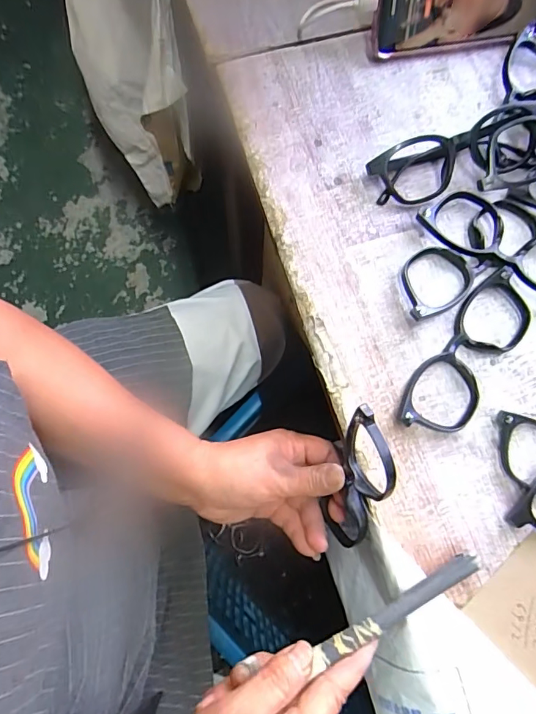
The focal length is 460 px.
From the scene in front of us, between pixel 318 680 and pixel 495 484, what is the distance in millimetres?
168

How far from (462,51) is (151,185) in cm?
65.9

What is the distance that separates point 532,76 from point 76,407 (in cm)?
46.8

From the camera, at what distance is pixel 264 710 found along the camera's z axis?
0.244m

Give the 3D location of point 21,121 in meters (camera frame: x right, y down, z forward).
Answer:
(-0.631, -0.602, 1.161)

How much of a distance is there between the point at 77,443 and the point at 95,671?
0.506ft

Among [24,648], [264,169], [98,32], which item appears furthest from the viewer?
[98,32]

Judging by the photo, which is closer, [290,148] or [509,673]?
[509,673]

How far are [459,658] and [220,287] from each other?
17.13 inches

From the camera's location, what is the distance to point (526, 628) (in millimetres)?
299

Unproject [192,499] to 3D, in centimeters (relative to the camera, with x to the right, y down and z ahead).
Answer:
(-5.4, 10.1, 32.9)

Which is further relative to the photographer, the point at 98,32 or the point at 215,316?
the point at 98,32

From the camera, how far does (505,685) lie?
0.289m

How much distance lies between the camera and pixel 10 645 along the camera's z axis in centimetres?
19.5

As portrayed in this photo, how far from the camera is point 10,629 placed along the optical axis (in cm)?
19.7

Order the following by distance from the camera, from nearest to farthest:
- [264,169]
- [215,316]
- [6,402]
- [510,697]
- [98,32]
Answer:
1. [6,402]
2. [510,697]
3. [264,169]
4. [215,316]
5. [98,32]

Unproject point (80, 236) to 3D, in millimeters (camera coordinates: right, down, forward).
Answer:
(-454, -292, 1106)

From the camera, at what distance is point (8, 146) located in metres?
1.163

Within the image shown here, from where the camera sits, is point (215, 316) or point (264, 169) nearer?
point (264, 169)

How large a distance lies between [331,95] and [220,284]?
0.871 feet

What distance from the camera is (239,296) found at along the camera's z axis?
1.796 feet

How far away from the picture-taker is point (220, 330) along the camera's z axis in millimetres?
508

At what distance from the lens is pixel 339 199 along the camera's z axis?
0.358 meters
